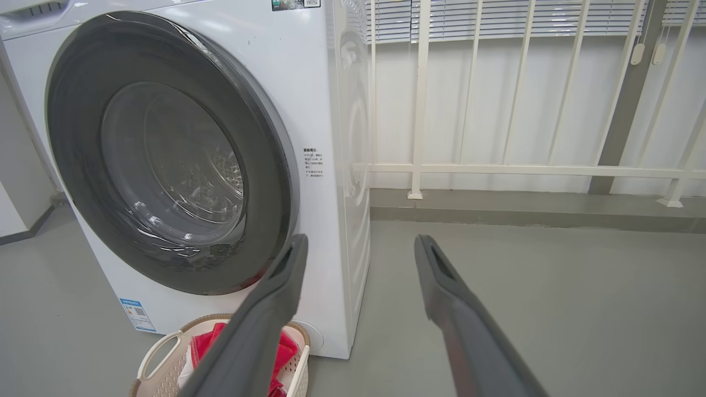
Looking at this photo, what's the depth of the point at column 67, row 101? No need to be exact.
Answer: Its depth is about 43 centimetres.
What's the depth to the bare grey floor seen at column 552, row 308? No need to be exact.
Answer: The camera is 70 centimetres from the bare grey floor seen at column 552, row 308.
What's the camera depth reading for the washer seen at column 326, row 83? No need to be exact.
Answer: Somewhere near 38 centimetres.
What's the camera depth reading for the point at column 117, row 100? No need to be exact.
Answer: Close to 44 centimetres.
